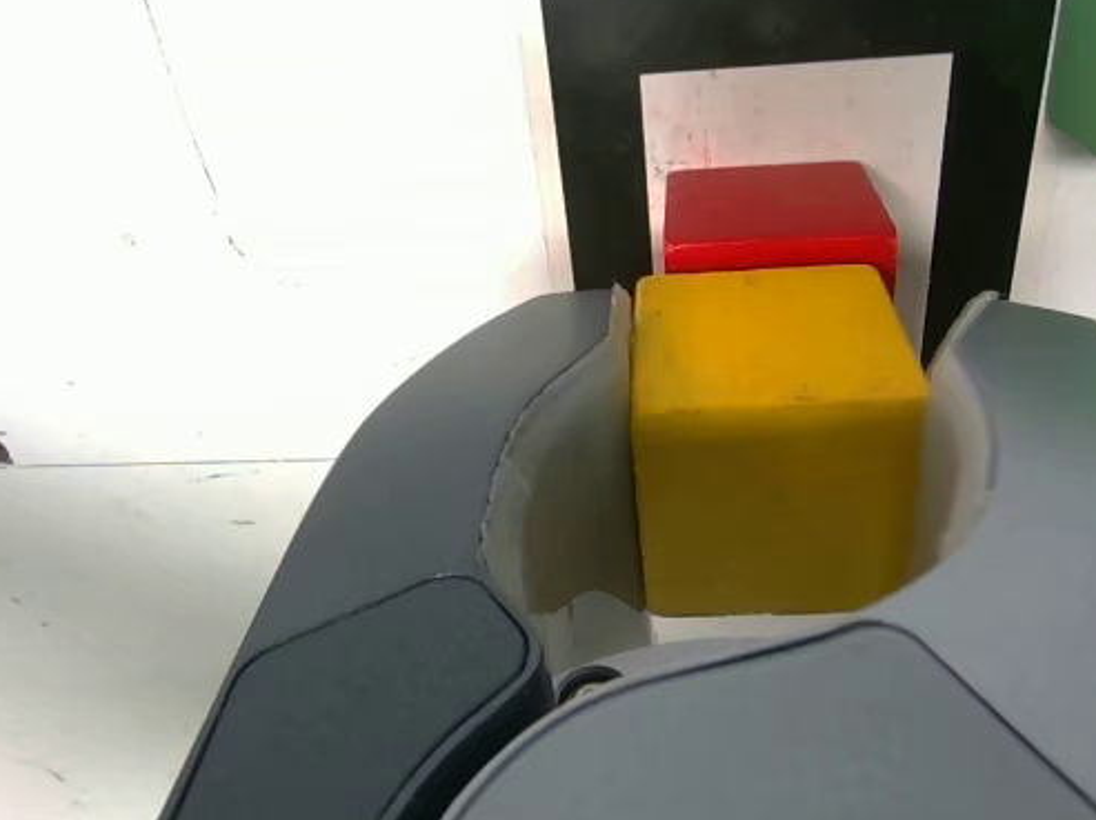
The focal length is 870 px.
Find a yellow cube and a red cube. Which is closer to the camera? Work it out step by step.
Yellow cube: pixel (772, 434), depth ≈ 11.4 cm
Red cube: pixel (776, 218), depth ≈ 15.5 cm
Comparison: 11.4 < 15.5
Closer: yellow cube
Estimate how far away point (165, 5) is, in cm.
17.2
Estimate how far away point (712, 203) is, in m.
0.164
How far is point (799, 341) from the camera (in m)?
0.124
